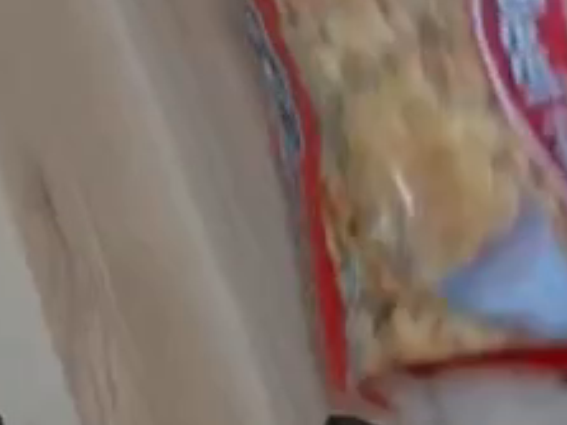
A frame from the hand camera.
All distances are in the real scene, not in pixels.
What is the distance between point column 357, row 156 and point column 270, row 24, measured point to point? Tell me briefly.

It's about 36 mm.

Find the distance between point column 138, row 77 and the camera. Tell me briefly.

Depth: 209 mm.

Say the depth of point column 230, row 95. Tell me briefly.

I'd estimate 208 mm.

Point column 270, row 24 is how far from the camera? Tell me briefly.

Roughly 186 mm.

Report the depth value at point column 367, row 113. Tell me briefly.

174 mm.

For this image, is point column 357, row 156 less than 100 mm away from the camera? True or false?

False

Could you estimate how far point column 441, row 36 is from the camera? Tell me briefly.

Depth: 179 mm.

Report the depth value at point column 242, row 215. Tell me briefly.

It's 200 mm away.

